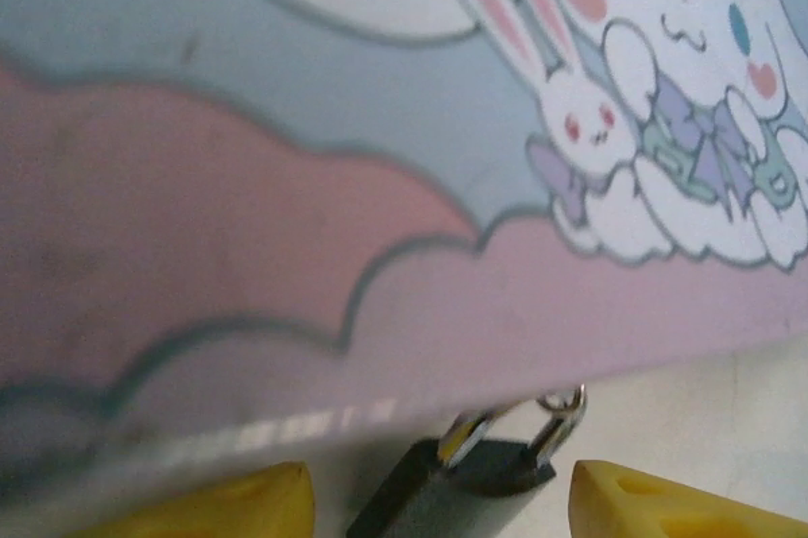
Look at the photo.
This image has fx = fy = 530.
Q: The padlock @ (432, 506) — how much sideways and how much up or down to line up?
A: 0.2 cm to the left and 0.3 cm down, then it's aligned.
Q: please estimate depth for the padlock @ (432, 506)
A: The padlock @ (432, 506) sits about 9.4 cm away.
